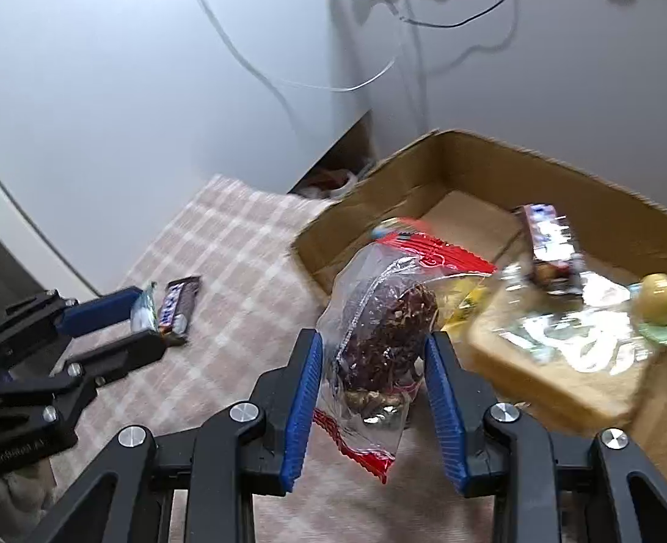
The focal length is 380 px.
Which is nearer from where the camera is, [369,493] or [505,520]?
[505,520]

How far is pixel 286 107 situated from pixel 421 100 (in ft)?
0.886

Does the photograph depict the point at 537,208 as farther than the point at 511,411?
Yes

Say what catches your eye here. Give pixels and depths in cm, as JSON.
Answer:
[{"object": "blue bar", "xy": [178, 304], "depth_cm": 32.4}, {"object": "cloth", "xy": [244, 262], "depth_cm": 35.8}]

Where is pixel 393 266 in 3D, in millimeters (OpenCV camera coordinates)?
(20, -2, 125)

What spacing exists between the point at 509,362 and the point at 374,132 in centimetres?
72.2

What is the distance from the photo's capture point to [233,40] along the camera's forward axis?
45.7cm

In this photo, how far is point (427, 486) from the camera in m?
0.186

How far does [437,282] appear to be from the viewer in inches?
4.58

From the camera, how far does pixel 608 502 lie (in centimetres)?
4.5

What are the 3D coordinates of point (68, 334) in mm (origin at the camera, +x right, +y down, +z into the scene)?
(-155, 39, 178)

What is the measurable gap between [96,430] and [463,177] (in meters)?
0.408

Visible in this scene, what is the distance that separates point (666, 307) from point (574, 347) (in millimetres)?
58

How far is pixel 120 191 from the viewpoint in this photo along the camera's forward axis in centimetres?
40.9

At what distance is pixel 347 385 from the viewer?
0.115 meters

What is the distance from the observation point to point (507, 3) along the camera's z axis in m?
0.419

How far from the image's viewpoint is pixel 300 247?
0.256 meters

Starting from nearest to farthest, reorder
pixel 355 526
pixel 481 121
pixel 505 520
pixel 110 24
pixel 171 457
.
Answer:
pixel 505 520, pixel 171 457, pixel 355 526, pixel 110 24, pixel 481 121
